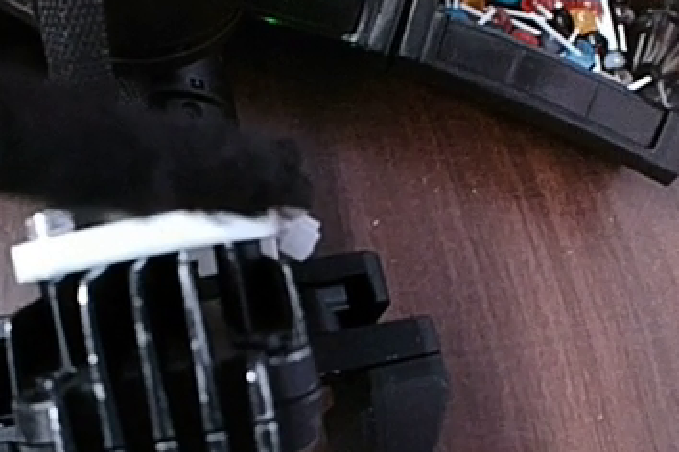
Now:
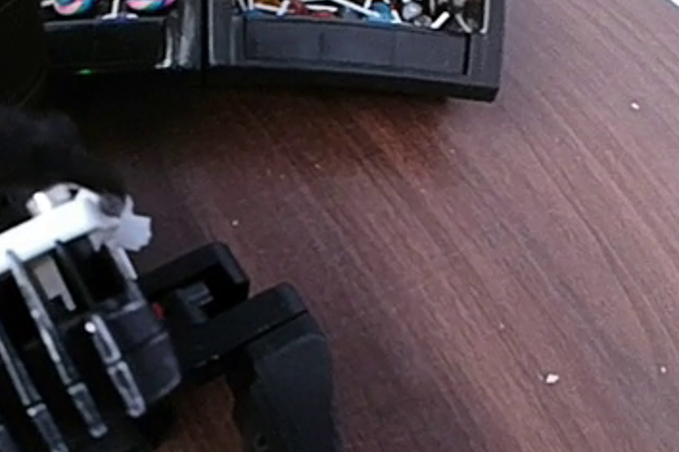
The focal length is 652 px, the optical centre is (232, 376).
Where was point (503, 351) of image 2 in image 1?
[593, 443]
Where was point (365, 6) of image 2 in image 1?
[569, 40]
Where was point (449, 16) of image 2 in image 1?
[651, 81]
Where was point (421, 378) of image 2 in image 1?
[505, 443]
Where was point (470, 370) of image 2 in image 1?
out of view
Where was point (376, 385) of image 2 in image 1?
[460, 436]
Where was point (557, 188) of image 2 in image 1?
out of view
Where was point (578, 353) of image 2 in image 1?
out of view
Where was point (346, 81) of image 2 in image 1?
[530, 115]
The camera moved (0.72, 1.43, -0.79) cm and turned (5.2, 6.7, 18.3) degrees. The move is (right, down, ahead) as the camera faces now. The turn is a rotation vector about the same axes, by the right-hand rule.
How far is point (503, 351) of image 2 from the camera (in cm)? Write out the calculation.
In image 1: (593, 443)
Lens distortion: too large to triangulate
Depth by eye: about 22.1 cm
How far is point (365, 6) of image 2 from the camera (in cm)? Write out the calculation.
In image 1: (569, 40)
Lens distortion: too large to triangulate
Depth by eye: about 28.5 cm
